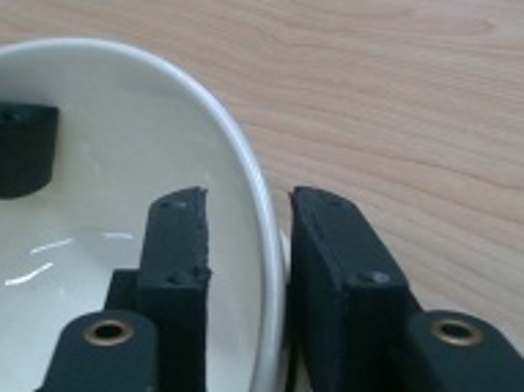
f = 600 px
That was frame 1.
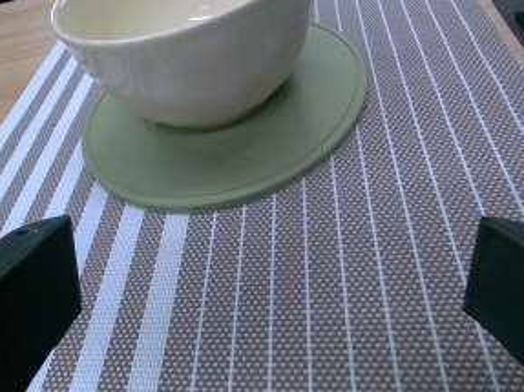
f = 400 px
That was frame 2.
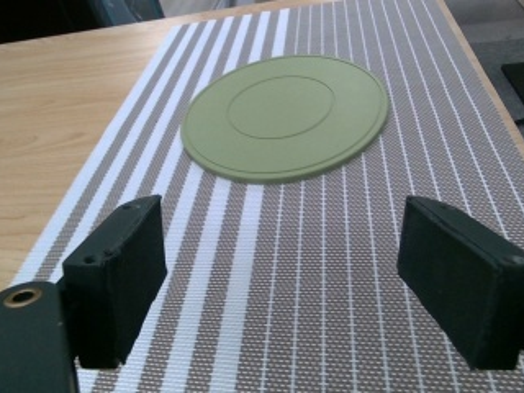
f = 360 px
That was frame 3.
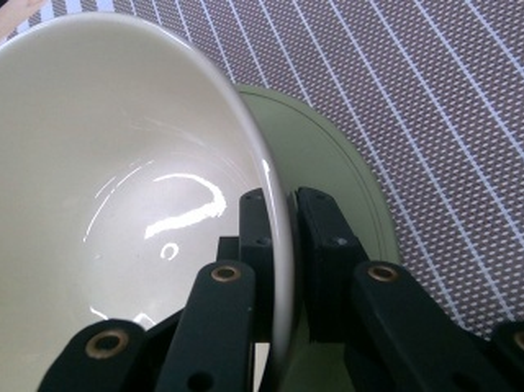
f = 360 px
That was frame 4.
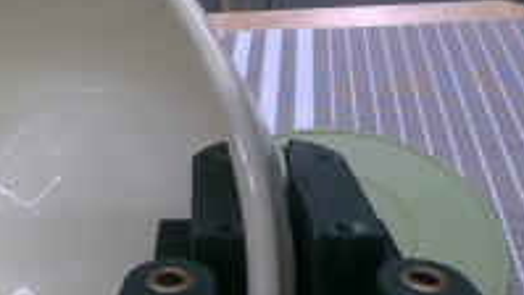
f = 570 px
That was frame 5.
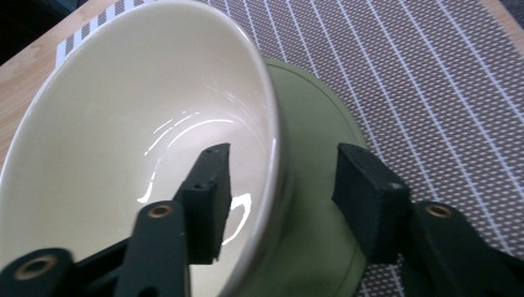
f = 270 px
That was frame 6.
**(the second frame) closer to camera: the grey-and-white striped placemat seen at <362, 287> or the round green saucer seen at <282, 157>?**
grey-and-white striped placemat

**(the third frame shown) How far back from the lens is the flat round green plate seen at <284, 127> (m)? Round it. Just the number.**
0.26

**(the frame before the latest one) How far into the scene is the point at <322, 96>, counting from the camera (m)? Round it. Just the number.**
0.37

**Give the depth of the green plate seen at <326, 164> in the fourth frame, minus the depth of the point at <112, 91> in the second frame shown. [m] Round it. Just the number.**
-0.04

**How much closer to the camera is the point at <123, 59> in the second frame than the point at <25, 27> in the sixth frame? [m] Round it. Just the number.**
0.92

